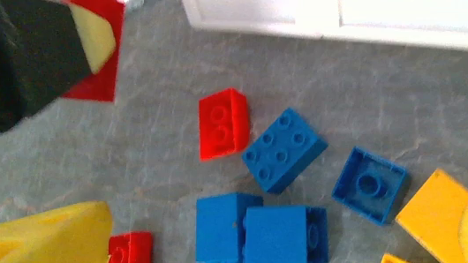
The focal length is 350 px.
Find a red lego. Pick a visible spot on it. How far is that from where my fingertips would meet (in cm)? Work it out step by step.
Where the fingertips would meet: at (286, 218), depth ≈ 9.3 cm
Red lego: at (222, 123), depth ≈ 25.0 cm
Forward = object depth − fingertip depth = 25.0 − 9.3 = 15.7 cm
Right of the fingertips ≈ -4.5 cm
Down from the fingertips ≈ -1.0 cm
Distance = √(forward² + right² + down²) = √(15.7² + (-4.5)² + (-1.0)²) = 16.4 cm
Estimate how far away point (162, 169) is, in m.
0.289
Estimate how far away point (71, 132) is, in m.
0.368
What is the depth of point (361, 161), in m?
0.199
